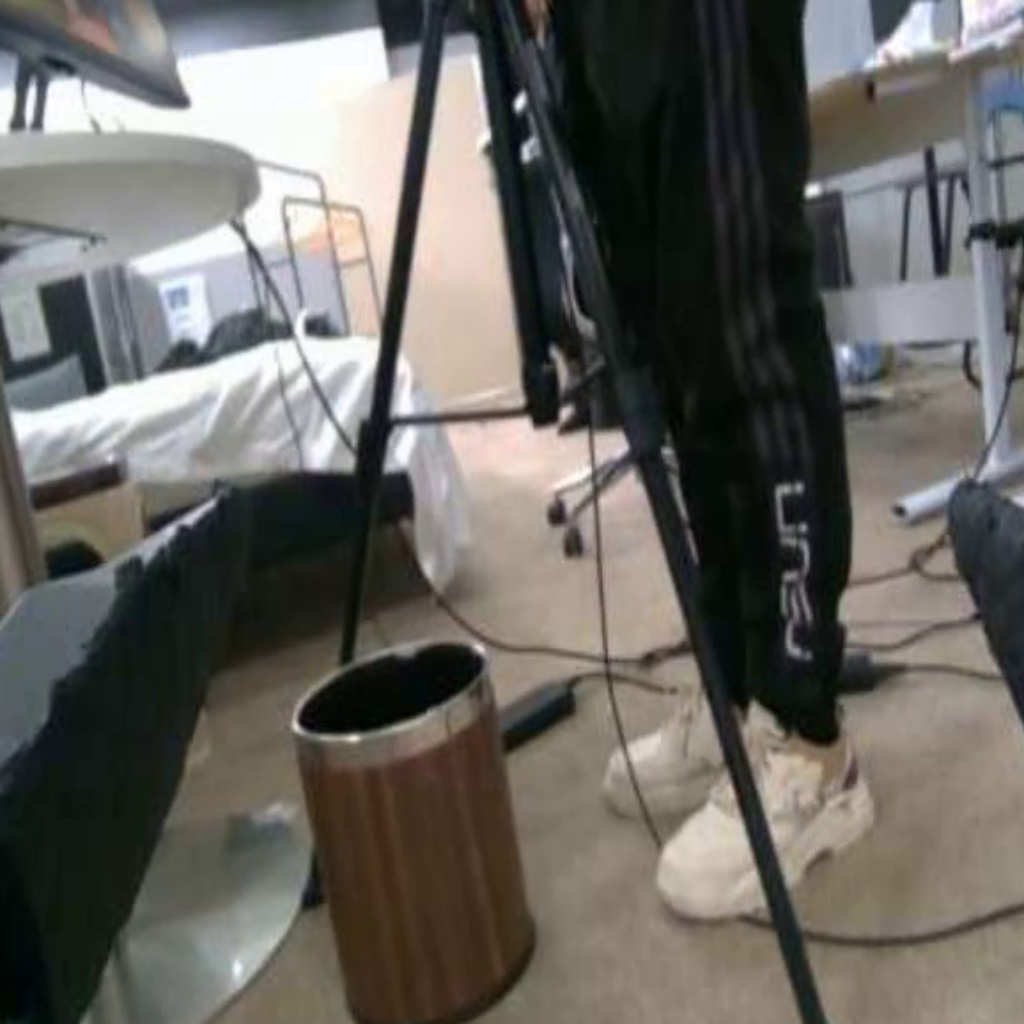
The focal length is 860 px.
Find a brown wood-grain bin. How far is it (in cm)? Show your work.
Position in the image: (415, 833)
Opposite edges: (317, 858), (515, 823)
Span in pixels = sqrt((515 - 317)^2 + (858 - 823)^2) = 201 px
Actual span: about 20.2 cm
Distance = focal length * actual span / span in pixels = 860 * 20.2 / 201 = 86.4 cm
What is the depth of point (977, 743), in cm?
105.4
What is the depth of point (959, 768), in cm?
102.1
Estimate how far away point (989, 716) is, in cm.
109.4
